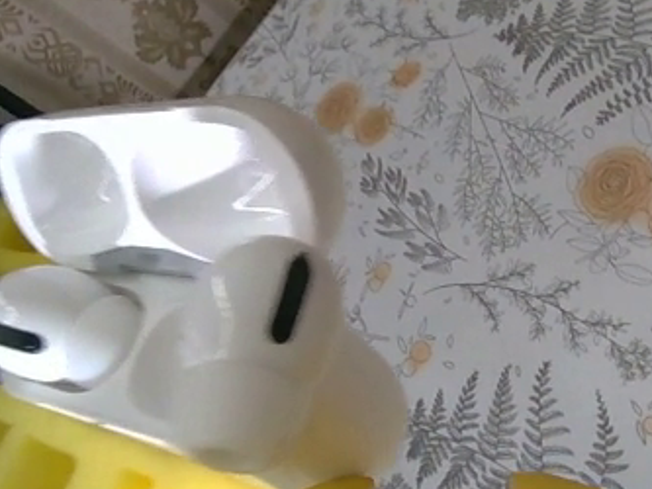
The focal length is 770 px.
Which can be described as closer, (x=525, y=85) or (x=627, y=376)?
(x=627, y=376)

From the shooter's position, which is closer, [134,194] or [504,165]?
[134,194]

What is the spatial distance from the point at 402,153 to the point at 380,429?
37.6 cm

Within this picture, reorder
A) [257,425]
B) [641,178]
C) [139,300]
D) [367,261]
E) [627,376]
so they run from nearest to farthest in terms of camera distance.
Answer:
[257,425] → [139,300] → [627,376] → [641,178] → [367,261]

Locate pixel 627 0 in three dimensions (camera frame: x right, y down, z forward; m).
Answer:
(0.163, -0.132, 0.392)

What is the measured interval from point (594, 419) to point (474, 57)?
0.758 ft

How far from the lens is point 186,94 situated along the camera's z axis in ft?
2.327

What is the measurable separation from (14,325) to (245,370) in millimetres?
37

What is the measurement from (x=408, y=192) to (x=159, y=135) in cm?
35.7

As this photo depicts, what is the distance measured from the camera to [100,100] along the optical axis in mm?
676

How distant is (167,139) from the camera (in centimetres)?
9.2

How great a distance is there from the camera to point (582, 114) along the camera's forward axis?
38.3 centimetres

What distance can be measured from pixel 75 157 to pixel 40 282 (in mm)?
17

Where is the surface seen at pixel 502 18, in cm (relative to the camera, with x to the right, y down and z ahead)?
(10.6, -13.7, 44.8)

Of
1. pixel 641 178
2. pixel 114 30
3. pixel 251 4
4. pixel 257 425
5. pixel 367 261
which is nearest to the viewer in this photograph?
pixel 257 425

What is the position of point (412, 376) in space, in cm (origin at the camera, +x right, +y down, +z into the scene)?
(4.5, 6.7, 39.0)

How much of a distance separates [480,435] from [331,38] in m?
0.317

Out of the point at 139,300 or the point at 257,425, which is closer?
the point at 257,425

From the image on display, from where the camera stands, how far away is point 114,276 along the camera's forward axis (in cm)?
11.0

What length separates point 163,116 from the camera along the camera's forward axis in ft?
0.298

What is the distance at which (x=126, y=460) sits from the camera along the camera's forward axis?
0.107 metres

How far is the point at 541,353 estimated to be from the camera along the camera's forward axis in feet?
1.140

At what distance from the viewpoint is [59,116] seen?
0.346 feet
